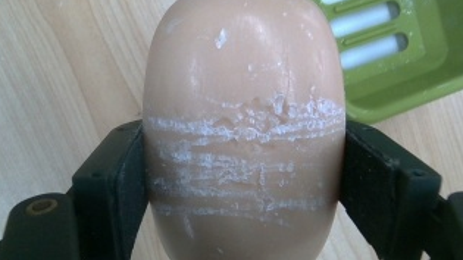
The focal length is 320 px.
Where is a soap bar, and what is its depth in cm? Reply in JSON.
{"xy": [244, 118], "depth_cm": 7.3}
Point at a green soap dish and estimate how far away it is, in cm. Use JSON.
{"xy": [407, 5], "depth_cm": 16.9}
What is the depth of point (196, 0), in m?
0.076
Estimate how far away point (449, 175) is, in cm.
19.1
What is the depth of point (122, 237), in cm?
7.0
